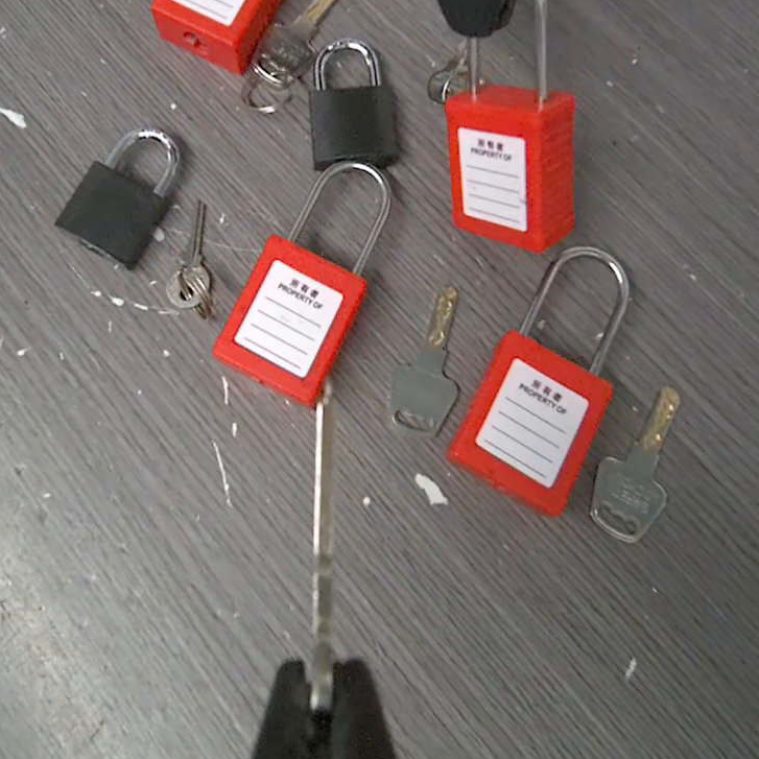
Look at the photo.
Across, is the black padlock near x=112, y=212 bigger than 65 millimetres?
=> No
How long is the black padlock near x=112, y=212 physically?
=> 54 millimetres
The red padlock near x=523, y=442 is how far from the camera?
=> 227 millimetres
